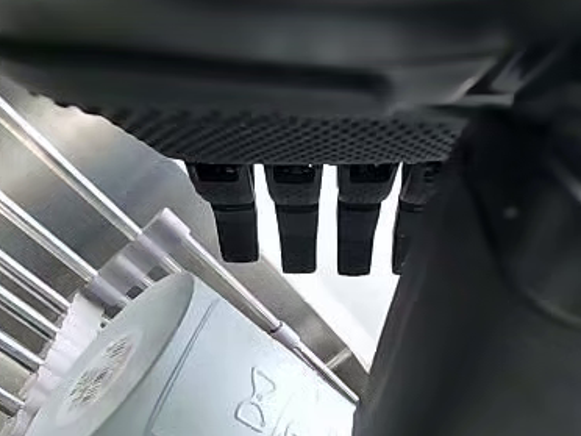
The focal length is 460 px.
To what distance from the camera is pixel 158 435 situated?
0.092 meters

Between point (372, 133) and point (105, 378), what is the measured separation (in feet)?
0.287

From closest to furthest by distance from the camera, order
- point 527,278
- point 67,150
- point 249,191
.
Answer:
point 527,278 → point 249,191 → point 67,150

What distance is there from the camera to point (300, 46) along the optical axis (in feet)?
0.159

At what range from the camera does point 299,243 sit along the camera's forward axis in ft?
0.564

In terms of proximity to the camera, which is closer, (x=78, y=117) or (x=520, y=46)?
(x=520, y=46)

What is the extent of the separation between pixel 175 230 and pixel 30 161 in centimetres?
14.0

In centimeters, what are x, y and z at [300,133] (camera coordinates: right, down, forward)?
(0.2, -1.3, 7.7)

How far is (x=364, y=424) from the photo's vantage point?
0.063 meters

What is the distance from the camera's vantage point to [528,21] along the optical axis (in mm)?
44

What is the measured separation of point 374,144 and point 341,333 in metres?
0.377

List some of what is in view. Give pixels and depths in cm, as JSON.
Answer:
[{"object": "cup", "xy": [183, 432], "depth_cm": 9.4}]

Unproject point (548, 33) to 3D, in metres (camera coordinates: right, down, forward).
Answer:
(0.024, -0.017, 0.044)

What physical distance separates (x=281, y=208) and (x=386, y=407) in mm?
99

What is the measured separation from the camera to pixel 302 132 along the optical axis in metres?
0.076

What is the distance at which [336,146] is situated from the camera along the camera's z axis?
0.079 m

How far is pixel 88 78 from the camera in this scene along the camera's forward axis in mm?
57

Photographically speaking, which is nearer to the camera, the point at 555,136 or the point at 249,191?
the point at 555,136
